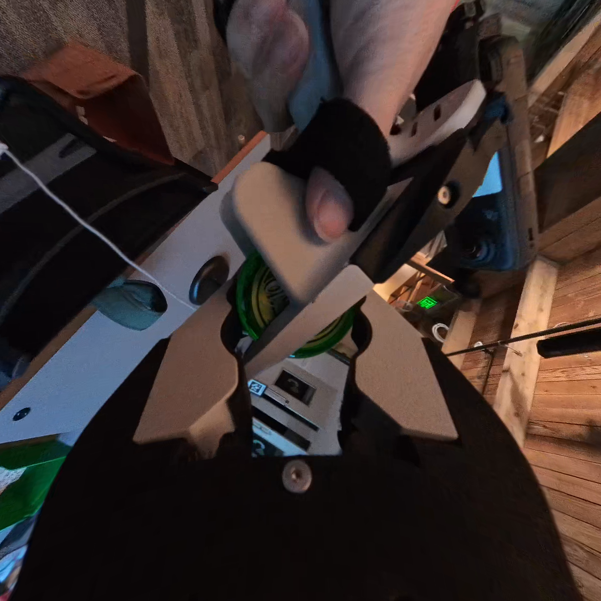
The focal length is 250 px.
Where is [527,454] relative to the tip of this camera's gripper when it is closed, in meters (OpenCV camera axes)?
(1.985, 1.353, 2.046)

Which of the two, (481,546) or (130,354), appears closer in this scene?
(481,546)

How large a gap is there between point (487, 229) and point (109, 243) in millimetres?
509

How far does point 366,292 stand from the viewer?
0.09m

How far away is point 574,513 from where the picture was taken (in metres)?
1.71

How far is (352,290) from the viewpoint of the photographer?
3.51 inches

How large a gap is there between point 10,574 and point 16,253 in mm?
1267

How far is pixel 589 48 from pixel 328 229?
788.3 cm

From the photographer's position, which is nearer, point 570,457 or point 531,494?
point 531,494

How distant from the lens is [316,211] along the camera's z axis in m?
0.08

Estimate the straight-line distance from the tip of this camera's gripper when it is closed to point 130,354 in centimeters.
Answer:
98.6

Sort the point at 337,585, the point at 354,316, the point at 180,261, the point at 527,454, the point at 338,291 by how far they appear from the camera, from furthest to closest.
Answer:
the point at 527,454 > the point at 180,261 > the point at 354,316 > the point at 338,291 > the point at 337,585

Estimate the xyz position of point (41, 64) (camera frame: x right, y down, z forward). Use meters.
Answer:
(-0.903, -0.823, 0.879)

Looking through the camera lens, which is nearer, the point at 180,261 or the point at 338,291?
the point at 338,291

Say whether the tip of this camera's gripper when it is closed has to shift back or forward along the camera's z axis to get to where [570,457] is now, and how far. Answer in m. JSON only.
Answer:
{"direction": "forward", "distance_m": 1.750}

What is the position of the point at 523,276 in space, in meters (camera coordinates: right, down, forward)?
(2.993, -0.317, 3.384)

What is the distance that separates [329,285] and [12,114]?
994 mm

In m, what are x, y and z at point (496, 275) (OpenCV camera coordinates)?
(2.805, -0.352, 3.613)

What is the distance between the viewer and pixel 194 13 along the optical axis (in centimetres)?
128.2

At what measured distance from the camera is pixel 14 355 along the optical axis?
1.110ft

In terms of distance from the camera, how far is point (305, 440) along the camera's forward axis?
492.8cm

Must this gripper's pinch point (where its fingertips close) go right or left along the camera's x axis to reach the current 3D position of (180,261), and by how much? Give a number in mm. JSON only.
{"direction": "left", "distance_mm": 419}

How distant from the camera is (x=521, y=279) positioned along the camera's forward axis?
11.292 feet

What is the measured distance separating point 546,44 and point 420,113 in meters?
8.05

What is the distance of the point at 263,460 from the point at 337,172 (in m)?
0.08

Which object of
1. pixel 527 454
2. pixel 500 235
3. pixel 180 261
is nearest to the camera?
pixel 500 235

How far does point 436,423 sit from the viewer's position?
0.06 metres
